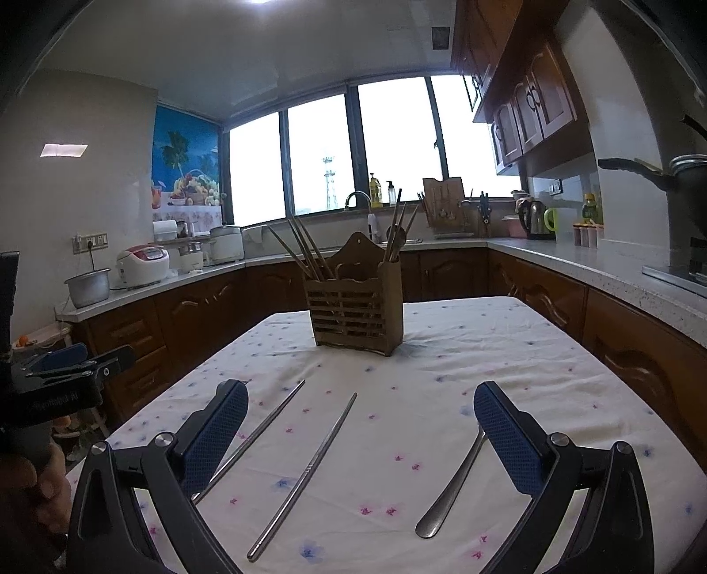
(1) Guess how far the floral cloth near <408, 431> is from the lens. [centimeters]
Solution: 21.3 cm.
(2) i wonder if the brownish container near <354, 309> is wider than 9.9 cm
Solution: Yep.
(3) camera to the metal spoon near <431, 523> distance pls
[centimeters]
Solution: 12.1 cm.
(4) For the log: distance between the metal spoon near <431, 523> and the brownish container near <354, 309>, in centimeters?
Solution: 28.6 cm.
